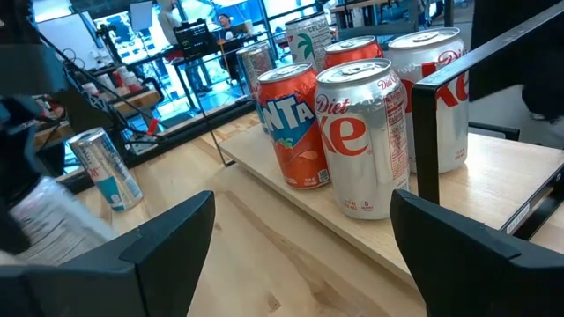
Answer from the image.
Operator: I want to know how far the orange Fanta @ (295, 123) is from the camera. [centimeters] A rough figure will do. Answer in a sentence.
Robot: The estimated depth of the orange Fanta @ (295, 123) from the camera is 27 cm.
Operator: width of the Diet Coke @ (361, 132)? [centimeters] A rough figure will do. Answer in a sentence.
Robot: Edge to edge, the Diet Coke @ (361, 132) spans 6 cm.
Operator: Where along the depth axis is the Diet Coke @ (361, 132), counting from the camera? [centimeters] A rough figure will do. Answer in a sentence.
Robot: From the viewpoint of this photo, the Diet Coke @ (361, 132) is 20 cm away.
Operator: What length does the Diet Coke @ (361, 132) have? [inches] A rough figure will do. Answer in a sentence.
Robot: The length of the Diet Coke @ (361, 132) is about 5 in.
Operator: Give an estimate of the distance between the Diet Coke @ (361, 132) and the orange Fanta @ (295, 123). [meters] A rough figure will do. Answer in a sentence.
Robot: Measured in 3D, the distance from the Diet Coke @ (361, 132) to the orange Fanta @ (295, 123) is 0.08 m.
